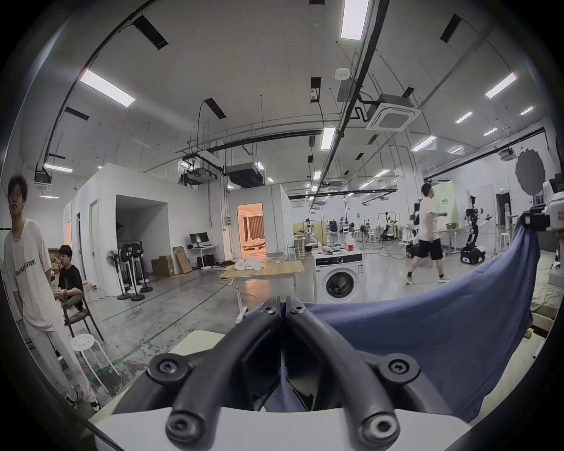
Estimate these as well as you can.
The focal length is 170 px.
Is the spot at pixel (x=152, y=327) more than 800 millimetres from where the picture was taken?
yes
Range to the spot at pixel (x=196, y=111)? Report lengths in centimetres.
429.6 centimetres
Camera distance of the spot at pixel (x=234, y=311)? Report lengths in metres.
2.305 metres
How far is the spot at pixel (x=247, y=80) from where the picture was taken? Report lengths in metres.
3.455 metres
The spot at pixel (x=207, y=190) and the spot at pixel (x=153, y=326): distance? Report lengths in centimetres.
588.5 centimetres
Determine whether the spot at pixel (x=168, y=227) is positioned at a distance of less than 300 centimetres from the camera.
no
